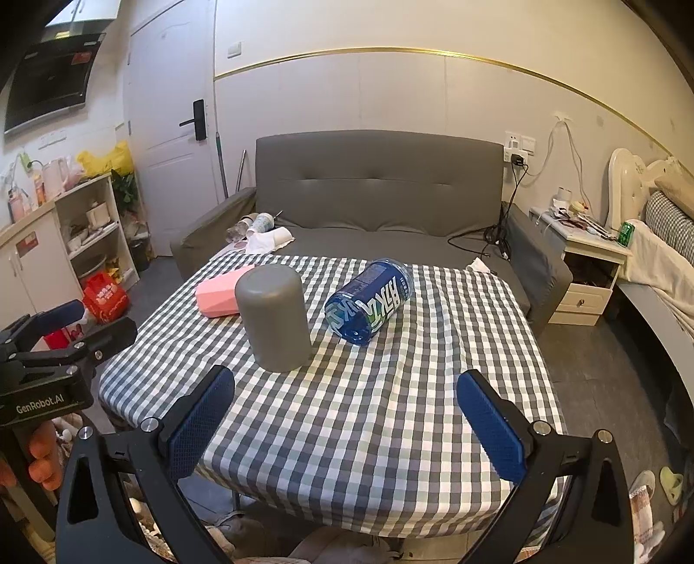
Planning a pinch grasp on the blue bottle: how wide is it?
My estimate is 60 mm.
nearer the camera? the blue bottle or the cloth at (362, 439)
The cloth, it seems.
Next: overall length of the blue bottle.
around 119 mm
